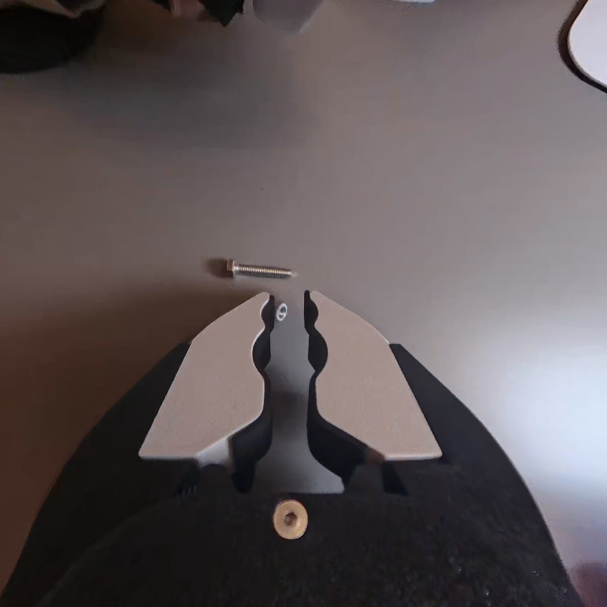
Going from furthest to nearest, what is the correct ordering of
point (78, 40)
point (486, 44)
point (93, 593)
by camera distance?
point (486, 44) → point (78, 40) → point (93, 593)

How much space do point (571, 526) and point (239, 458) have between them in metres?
0.184

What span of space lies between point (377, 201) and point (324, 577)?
0.176 meters

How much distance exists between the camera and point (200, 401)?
0.240 feet

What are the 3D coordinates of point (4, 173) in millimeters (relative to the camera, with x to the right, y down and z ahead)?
(-184, -79, 175)

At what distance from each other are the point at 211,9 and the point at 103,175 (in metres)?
0.112

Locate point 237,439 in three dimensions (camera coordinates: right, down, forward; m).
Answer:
(-0.015, 0.032, 0.065)

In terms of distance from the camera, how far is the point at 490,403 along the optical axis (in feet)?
0.518

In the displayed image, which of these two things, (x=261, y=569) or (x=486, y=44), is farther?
(x=486, y=44)

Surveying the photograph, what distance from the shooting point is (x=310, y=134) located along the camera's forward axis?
187 millimetres

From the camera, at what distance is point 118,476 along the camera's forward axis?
5.6 centimetres

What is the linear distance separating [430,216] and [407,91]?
0.283 feet

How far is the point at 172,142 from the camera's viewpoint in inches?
7.19

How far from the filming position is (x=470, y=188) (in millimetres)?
183

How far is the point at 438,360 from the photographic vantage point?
161 mm

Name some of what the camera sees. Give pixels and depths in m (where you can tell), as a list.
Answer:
- small silver bolt (259, 271): 0.163 m
- grey table (432, 211): 0.179 m
- small nut (281, 312)

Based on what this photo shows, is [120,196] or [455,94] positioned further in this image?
[455,94]

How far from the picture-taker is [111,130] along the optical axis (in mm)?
183
